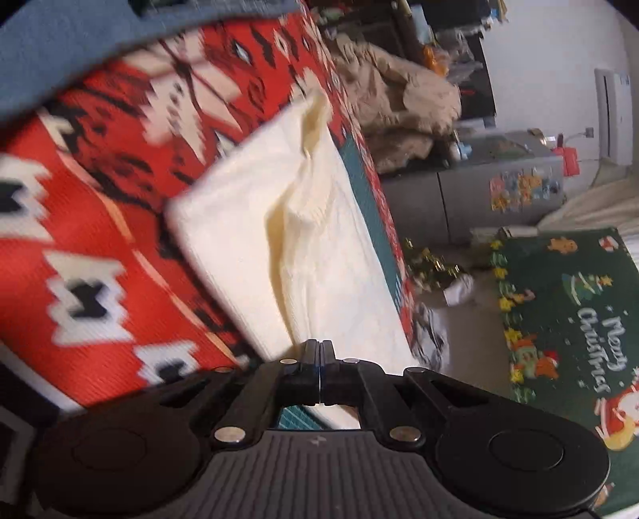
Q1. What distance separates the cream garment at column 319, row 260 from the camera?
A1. Its depth is about 19.1 cm.

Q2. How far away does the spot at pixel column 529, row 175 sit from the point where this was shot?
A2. Depth: 130.8 cm.

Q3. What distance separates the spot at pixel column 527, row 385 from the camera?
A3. 90.2 cm or so.

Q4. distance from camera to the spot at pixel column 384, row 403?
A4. Its depth is about 7.4 cm.

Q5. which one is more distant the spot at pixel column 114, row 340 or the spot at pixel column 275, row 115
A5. I think the spot at pixel column 275, row 115.

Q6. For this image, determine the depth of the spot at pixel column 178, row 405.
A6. It's about 7.5 cm away.

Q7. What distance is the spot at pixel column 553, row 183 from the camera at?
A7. Close to 127.8 cm.

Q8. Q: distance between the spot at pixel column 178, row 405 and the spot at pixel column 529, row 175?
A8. Straight line: 186.1 cm.

